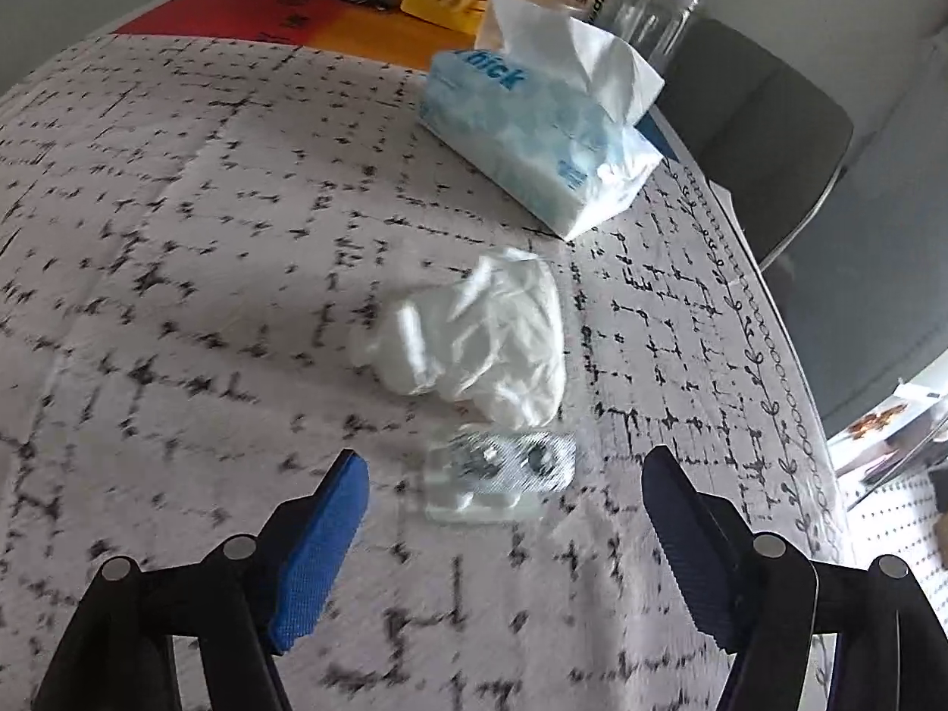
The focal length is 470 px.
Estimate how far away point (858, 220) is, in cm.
88.1
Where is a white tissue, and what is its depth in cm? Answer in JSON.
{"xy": [484, 339], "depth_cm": 14.8}
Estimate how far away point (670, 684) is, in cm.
13.3
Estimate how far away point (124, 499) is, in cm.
10.8
